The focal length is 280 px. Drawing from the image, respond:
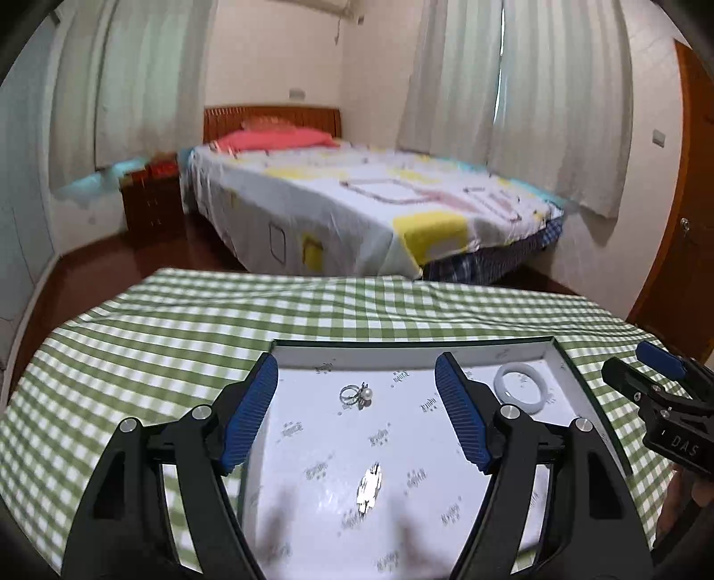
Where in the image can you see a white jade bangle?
(523, 387)

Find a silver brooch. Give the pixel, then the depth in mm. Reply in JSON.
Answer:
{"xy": [369, 486], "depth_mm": 165}

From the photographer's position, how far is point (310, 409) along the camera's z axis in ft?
0.730

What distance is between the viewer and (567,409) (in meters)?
0.219

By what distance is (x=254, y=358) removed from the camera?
0.268 m

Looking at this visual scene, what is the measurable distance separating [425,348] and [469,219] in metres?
0.418

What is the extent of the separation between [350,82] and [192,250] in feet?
7.017

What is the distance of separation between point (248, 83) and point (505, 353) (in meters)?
2.577

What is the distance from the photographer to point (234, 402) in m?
0.077

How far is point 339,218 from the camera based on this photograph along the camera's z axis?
1.736 ft

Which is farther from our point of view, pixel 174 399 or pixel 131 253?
pixel 131 253

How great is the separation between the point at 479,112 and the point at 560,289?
1.239 meters

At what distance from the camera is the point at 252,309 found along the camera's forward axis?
0.324m

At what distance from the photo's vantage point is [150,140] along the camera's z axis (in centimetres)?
137.8

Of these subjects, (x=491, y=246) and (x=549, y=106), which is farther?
(x=549, y=106)

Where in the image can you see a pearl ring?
[357, 395]

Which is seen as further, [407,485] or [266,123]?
[266,123]

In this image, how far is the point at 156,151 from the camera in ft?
4.784

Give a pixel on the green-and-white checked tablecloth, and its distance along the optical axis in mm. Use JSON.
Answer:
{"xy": [134, 348], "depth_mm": 244}

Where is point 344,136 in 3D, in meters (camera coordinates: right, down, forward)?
(-0.128, -1.530, 2.483)

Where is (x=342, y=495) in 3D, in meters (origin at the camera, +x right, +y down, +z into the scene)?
(-0.011, 0.151, 0.158)
